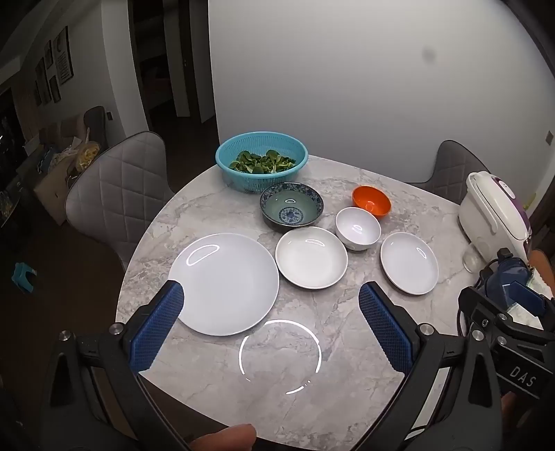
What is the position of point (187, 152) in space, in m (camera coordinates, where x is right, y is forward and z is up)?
(-0.941, 2.269, 0.816)

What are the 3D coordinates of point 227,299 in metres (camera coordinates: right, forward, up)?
(-0.081, 0.396, -0.147)

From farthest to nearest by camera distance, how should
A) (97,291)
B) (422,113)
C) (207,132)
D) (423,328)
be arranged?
1. (207,132)
2. (97,291)
3. (422,113)
4. (423,328)

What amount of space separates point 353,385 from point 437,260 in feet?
1.29

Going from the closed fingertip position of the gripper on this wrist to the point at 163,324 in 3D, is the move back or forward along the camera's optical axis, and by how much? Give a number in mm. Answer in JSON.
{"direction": "back", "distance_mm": 49}

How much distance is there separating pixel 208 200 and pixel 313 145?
767mm

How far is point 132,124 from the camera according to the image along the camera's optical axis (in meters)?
1.59

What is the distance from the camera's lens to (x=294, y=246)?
48.6 cm

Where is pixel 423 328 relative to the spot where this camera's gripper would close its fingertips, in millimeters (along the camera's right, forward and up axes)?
(61, -69, -6)

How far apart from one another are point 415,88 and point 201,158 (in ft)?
6.72

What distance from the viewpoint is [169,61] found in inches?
87.87

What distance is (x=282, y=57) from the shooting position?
821mm

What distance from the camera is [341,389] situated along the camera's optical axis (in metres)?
0.27

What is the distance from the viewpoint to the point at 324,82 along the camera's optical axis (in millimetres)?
853

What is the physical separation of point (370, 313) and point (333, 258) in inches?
15.03

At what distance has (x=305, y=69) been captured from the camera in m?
0.84

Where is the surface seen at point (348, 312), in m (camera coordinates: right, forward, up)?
(0.151, 0.373, -0.170)

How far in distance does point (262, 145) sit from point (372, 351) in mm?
667

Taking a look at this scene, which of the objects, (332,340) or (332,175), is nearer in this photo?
(332,340)

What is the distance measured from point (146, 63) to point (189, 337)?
370.4cm

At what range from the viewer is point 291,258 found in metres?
0.46

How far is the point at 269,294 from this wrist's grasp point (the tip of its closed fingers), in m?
0.29

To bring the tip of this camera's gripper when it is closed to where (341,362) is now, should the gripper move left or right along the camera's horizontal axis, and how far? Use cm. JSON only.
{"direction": "right", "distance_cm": 12.6}

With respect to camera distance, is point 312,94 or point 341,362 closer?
point 341,362

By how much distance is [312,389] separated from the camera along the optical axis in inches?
10.86

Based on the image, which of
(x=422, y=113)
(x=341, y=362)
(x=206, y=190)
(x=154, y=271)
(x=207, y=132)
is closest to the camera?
(x=341, y=362)

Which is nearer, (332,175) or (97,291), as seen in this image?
(332,175)
